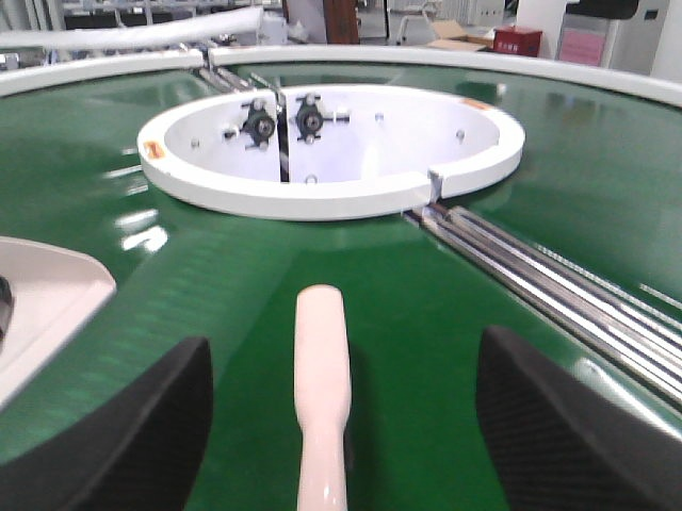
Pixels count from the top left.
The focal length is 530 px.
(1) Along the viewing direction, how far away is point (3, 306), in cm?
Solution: 48.8 cm
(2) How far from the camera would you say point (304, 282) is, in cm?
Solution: 55.3 cm
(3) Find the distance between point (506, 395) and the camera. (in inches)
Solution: 4.1 in
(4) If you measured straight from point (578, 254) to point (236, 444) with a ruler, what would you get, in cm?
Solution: 44.0 cm
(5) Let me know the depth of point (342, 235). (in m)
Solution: 0.642 m
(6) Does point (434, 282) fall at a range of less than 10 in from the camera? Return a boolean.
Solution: false
